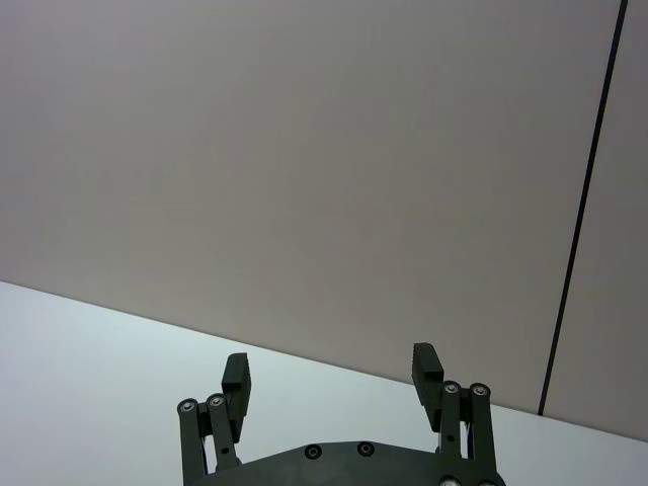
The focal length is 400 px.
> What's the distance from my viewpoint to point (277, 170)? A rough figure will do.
442 mm
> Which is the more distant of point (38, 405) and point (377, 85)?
point (38, 405)
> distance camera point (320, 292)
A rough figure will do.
473 mm
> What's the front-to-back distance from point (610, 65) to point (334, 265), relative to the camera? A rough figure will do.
155 mm
